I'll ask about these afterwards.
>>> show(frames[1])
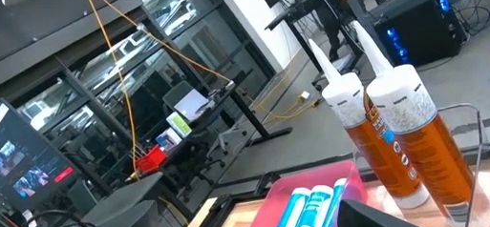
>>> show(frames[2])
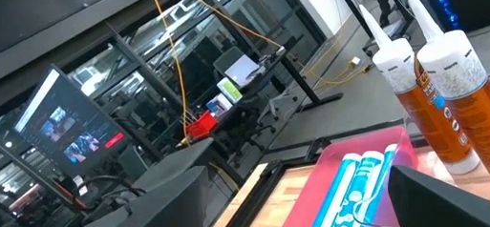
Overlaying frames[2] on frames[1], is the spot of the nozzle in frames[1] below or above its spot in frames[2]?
Below
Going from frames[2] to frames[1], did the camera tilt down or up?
Up
